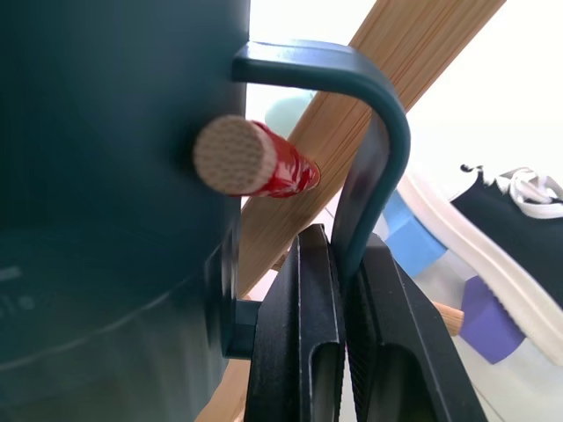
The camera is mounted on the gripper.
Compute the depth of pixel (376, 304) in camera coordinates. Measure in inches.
2.5
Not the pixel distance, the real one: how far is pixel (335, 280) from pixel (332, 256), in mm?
8
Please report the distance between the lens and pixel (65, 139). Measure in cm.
4.3
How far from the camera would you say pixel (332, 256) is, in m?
0.075
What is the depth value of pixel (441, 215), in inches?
10.6
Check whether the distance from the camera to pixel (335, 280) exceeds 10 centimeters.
No
